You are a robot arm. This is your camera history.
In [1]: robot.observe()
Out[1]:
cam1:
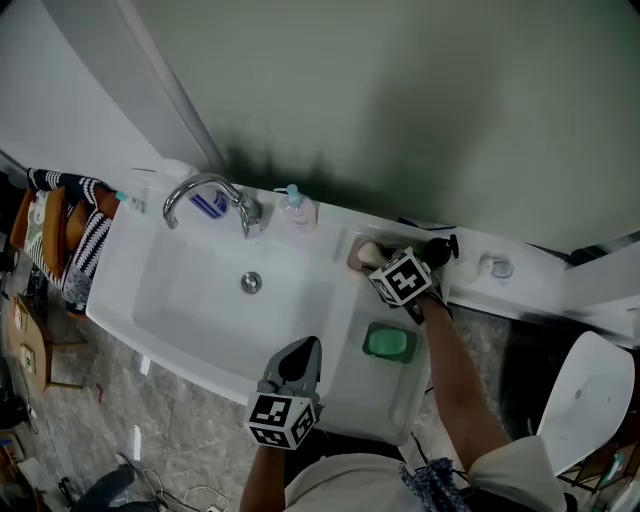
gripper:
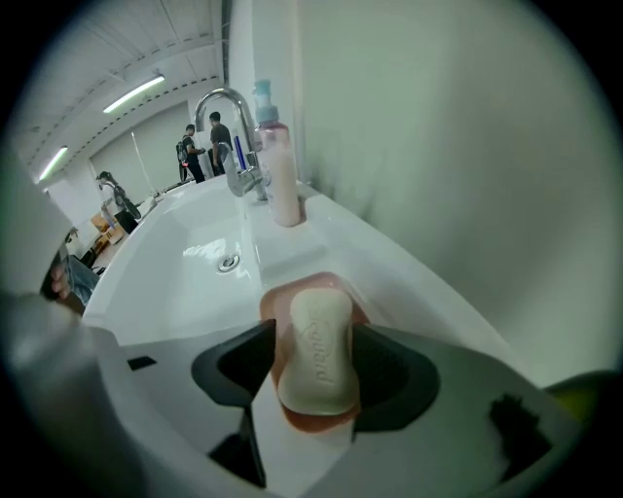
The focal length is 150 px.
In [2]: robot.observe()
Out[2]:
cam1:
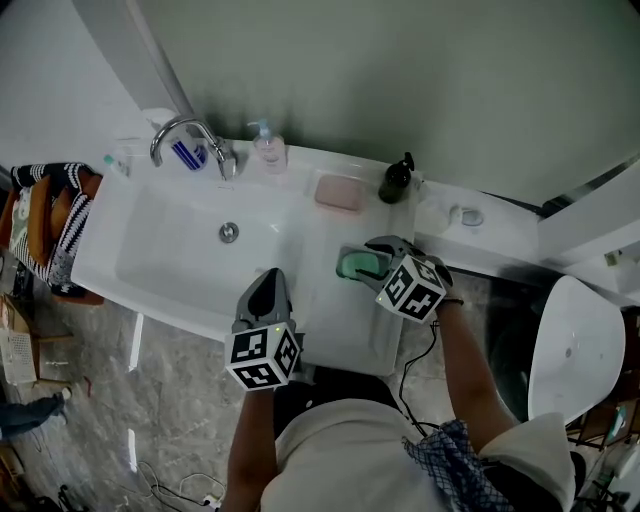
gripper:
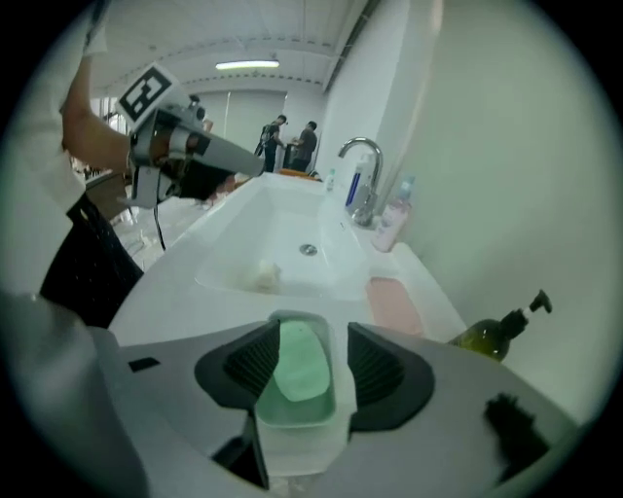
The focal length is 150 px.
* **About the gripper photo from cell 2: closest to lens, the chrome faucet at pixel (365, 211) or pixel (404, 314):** Pixel (404, 314).
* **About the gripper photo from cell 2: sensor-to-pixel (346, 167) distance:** 34.5 inches.
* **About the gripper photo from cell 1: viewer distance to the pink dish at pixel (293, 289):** 5.5 inches.
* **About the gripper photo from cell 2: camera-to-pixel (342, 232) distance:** 18.8 inches.
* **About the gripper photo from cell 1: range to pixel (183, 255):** 15.8 inches.
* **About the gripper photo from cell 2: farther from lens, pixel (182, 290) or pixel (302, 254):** Pixel (302, 254).
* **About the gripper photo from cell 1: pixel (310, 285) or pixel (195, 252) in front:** Pixel (310, 285).
